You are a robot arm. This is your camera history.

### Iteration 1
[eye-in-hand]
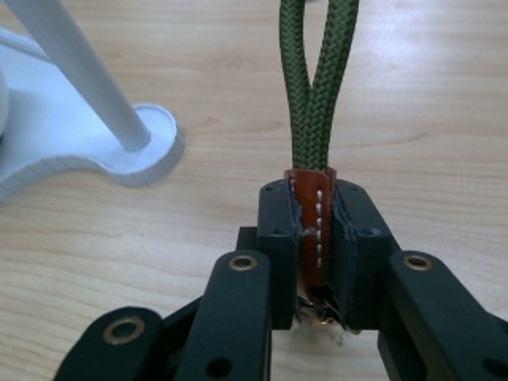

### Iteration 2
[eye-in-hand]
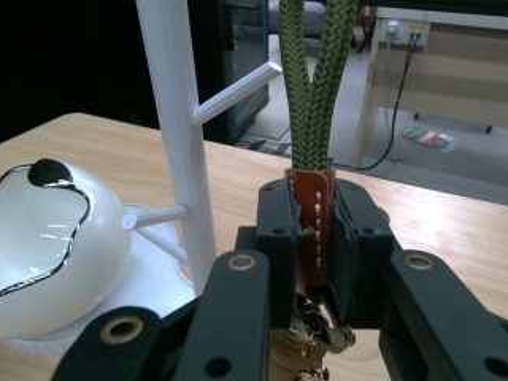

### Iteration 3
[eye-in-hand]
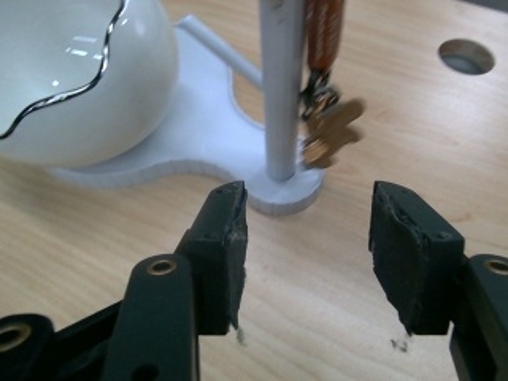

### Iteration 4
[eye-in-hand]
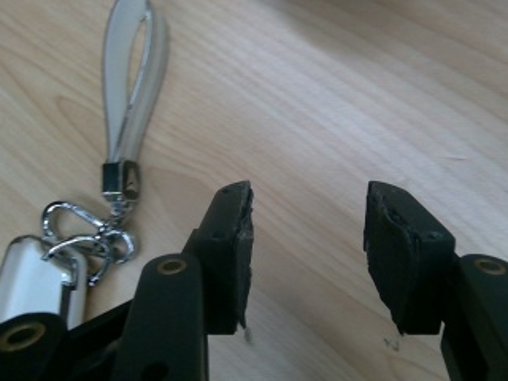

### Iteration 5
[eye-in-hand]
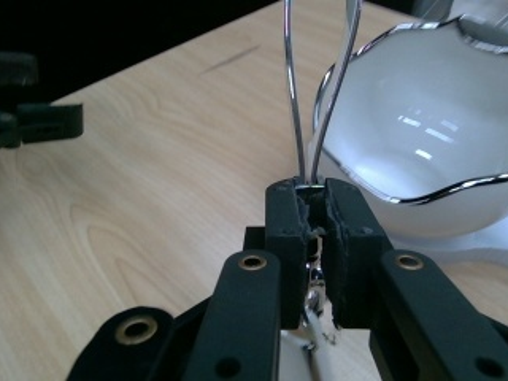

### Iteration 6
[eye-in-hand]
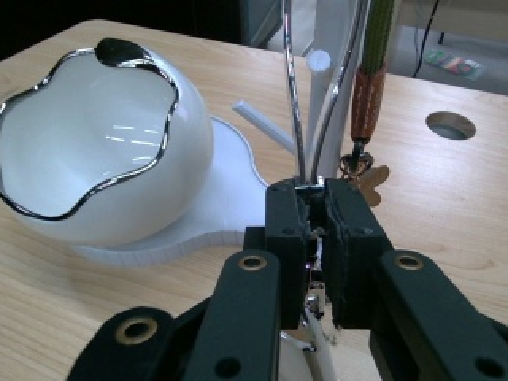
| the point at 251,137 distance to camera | 33.7 centimetres. |
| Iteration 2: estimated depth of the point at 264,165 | 47.4 centimetres. |
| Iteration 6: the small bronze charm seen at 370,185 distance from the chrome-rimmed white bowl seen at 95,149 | 20.7 centimetres. |
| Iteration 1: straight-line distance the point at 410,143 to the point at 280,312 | 17.8 centimetres. |
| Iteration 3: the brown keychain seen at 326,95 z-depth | 16.3 centimetres. |
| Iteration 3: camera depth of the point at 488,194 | 22.3 centimetres. |
